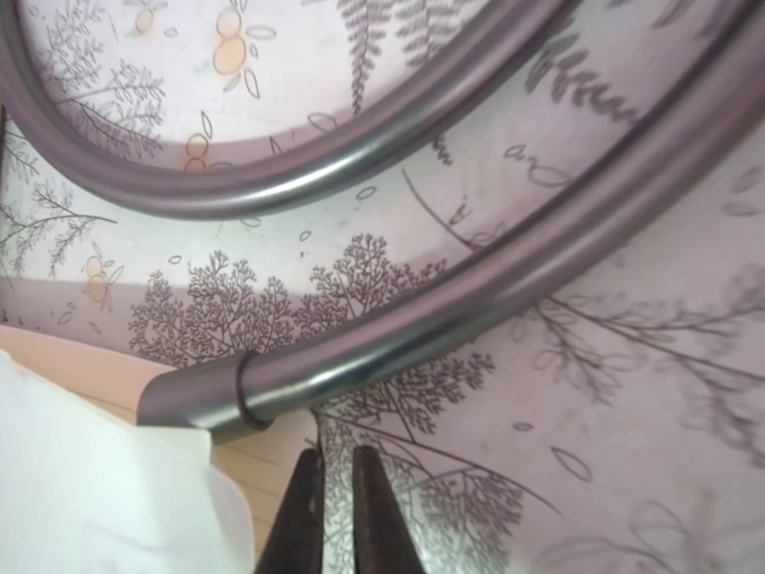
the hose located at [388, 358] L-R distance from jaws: Right: 1 cm
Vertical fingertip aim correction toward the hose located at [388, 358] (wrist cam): Up
